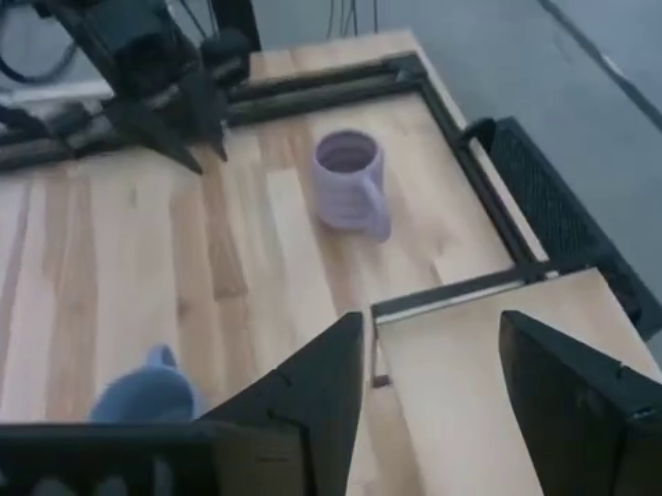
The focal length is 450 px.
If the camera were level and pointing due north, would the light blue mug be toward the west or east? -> west
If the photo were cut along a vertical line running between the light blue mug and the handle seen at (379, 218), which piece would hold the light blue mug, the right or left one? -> left
